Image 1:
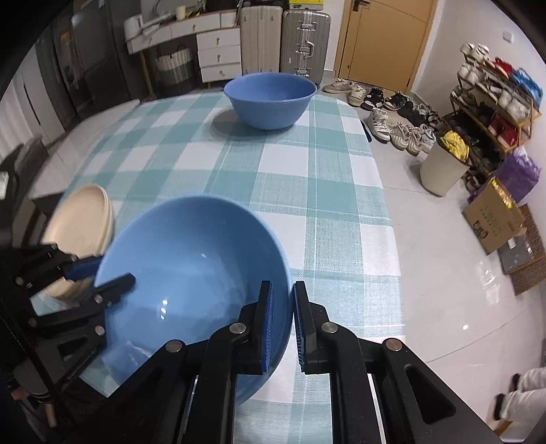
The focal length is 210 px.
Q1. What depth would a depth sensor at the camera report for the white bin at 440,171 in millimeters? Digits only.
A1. 785

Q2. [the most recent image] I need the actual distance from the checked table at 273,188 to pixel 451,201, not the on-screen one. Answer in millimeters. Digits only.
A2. 1169

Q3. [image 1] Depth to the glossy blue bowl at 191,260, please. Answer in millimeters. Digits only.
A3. 190

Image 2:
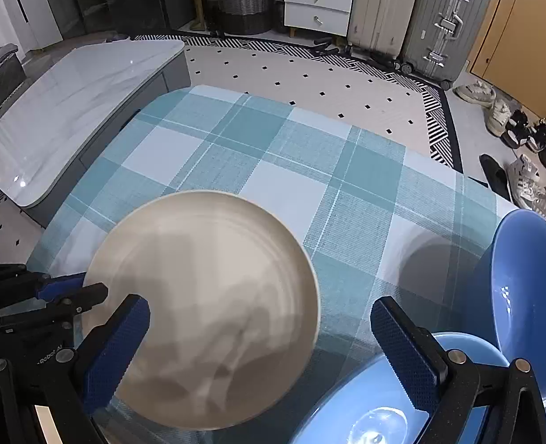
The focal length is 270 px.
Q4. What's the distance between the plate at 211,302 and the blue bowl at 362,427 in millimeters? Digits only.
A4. 156

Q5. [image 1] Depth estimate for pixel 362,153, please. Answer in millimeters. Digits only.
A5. 340

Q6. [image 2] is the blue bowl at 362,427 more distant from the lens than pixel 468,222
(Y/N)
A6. N

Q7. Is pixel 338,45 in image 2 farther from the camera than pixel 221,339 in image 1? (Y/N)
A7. Y

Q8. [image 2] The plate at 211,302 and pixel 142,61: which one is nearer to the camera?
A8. plate at 211,302

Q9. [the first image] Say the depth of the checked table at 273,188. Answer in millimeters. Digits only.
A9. 287

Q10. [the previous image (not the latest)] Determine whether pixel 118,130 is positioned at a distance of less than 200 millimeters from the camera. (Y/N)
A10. N

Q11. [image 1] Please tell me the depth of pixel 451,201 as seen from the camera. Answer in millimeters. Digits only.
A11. 905

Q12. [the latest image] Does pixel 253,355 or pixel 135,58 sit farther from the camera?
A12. pixel 135,58

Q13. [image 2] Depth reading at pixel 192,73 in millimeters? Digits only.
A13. 1077

